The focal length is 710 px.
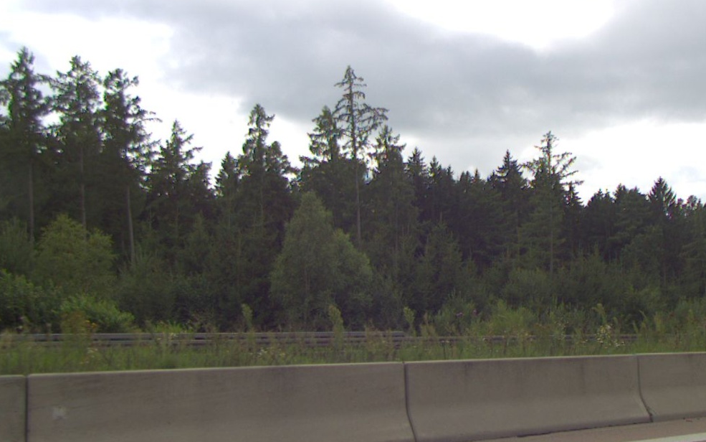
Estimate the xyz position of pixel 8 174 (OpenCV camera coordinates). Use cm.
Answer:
(-3599, -446, 7650)

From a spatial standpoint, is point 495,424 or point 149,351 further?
point 495,424

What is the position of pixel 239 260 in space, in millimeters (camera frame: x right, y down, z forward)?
(-6903, 2400, 43521)

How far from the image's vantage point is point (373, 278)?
152 feet

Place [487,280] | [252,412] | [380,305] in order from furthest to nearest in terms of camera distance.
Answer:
1. [487,280]
2. [380,305]
3. [252,412]

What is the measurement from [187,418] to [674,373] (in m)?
6.51

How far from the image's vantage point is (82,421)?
18.6 ft

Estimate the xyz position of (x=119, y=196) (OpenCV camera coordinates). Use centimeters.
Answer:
(-2550, -241, 7921)

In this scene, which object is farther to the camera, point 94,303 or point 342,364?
point 94,303

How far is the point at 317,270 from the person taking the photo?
137 feet

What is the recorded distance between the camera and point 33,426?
5496 mm

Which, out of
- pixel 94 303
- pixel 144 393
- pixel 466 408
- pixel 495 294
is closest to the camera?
pixel 144 393

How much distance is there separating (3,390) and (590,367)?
637 cm

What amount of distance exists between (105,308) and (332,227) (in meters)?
20.9

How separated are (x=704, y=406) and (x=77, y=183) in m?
72.1

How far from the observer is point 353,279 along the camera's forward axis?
145 ft

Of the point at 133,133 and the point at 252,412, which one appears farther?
the point at 133,133

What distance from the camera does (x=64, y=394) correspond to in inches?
223

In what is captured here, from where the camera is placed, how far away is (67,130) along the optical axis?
72108 mm

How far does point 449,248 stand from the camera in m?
54.4

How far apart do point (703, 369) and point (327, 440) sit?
588cm

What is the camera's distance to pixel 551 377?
8.08 metres

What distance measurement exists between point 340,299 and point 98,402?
3918 cm
